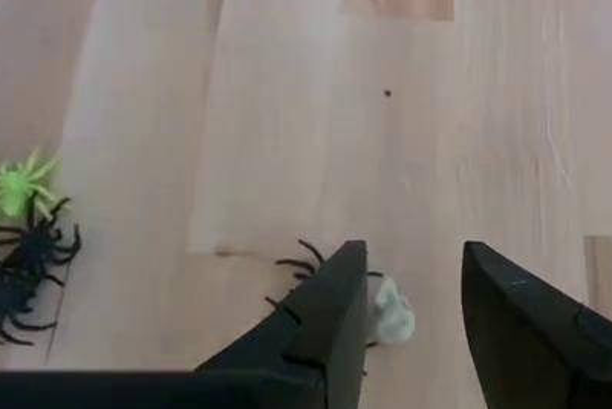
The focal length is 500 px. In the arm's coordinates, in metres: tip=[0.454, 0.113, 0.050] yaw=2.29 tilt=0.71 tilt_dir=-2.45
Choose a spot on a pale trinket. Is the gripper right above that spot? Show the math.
Pale trinket: at (389, 313)
Going straight down, the gripper lands at: (407, 298)
Error right in the picture ≈ -0.006 m
Error up in the picture ≈ -0.004 m
Picture right, in the arm's axes = (cos(yaw), sin(yaw)) = (cos(2.29), sin(2.29)) = (-0.659, 0.752)
Picture up, in the arm's axes = (-sin(yaw), cos(yaw)) = (-0.752, -0.659)
Move = error right * picture right + error up * picture up = -0.006 * (-0.659, 0.752) + (-0.004) * (-0.752, -0.659) = (0.007, -0.002) m
Target = tip + move = (0.454, 0.113) + (0.007, -0.002) = (0.461, 0.111) m
Distance to move = sqrt(0.007^2 + (-0.002)^2) = 0.007 m
Lined up (within 0.02 m)? 0.007 < 0.02, so yes
